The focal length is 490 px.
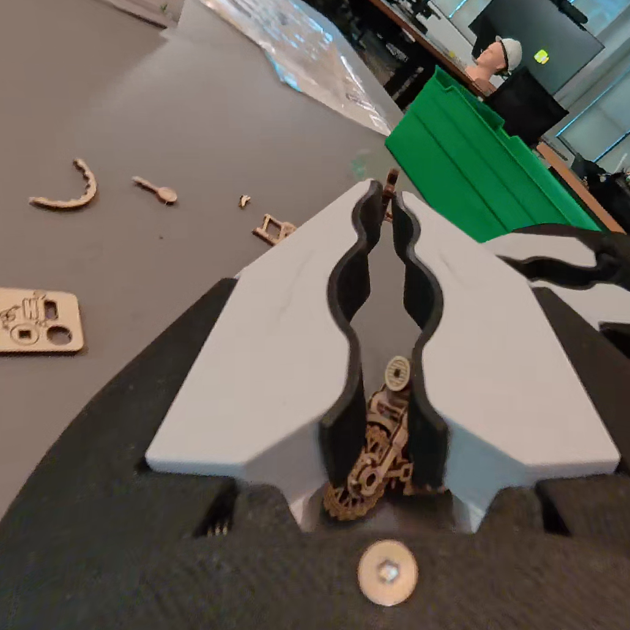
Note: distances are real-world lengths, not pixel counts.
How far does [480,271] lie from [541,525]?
0.048 m

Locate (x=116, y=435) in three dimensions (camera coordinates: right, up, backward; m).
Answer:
(-0.026, -0.015, -0.076)

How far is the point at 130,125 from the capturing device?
0.855ft

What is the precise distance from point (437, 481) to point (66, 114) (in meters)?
0.236

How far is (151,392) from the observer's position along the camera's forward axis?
0.081 meters

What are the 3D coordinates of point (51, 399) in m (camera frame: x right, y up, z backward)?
(-0.073, -0.021, -0.162)

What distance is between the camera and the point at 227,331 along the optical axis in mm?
89

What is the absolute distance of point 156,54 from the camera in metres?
0.325

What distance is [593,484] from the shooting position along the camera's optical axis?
0.202 feet

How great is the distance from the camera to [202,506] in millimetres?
67

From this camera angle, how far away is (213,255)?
242 millimetres

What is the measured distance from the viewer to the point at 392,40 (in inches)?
97.26

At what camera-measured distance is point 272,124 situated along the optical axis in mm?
374

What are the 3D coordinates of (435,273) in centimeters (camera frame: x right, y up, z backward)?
(2.5, 0.9, -9.5)
